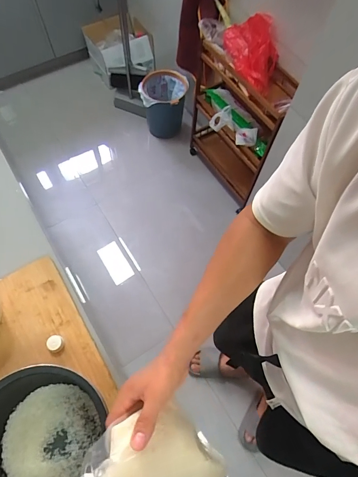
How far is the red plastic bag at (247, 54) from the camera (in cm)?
120.3
